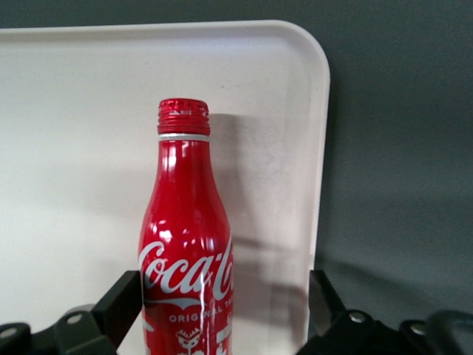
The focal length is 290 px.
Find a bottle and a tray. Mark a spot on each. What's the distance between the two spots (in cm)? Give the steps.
Bottle: at (185, 245), depth ≈ 13.4 cm
Tray: at (73, 111), depth ≈ 21.3 cm
Gap in the image plane ≈ 12.9 cm
Depth gap = 21.3 − 13.4 = 7.9 cm
Distance = √(gap in the image plane² + depth gap²) = √(12.9² + 7.9²) = 15.1 cm
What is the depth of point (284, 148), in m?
0.183
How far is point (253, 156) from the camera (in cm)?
18.7
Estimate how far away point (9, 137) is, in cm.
22.4
